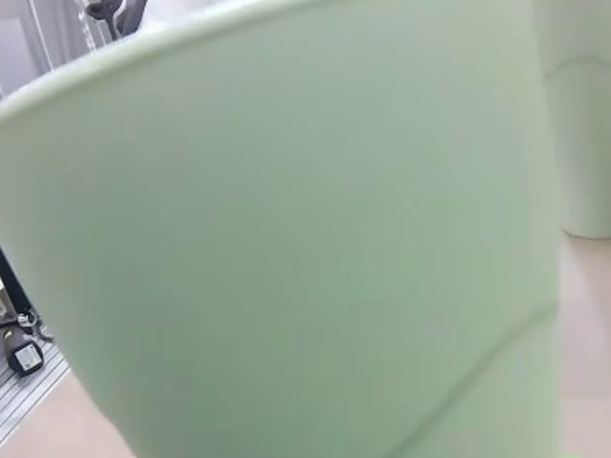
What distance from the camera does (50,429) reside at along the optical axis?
1.255ft

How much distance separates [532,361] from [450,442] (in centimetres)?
1.5

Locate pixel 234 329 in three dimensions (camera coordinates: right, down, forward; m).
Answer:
(-0.007, 0.010, 0.058)

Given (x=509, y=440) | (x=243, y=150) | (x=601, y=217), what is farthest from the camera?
(x=601, y=217)

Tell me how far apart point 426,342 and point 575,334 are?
210 millimetres

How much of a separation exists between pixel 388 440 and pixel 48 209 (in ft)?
0.146

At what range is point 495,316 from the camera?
0.212ft

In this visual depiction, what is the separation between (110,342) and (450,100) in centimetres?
4.3

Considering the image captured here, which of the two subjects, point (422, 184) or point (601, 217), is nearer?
point (422, 184)

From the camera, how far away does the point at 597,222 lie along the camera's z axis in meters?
0.309

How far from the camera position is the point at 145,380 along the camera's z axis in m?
0.064

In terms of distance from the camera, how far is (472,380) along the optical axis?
6.5 centimetres

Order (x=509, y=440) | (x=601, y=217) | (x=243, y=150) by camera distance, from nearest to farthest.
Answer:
1. (x=243, y=150)
2. (x=509, y=440)
3. (x=601, y=217)

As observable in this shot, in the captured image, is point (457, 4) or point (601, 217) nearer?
point (457, 4)

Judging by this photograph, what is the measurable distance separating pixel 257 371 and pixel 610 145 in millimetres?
300

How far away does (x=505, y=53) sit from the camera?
0.058m

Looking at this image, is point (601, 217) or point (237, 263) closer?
point (237, 263)

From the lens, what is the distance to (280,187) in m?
0.052

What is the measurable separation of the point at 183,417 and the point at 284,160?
1.30 inches

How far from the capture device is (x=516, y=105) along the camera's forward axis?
61 millimetres

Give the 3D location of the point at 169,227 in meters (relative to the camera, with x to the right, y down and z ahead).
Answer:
(-0.012, 0.000, 0.054)

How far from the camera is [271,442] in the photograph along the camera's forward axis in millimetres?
64

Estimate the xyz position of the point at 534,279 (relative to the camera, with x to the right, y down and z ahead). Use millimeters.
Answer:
(27, 6, 68)
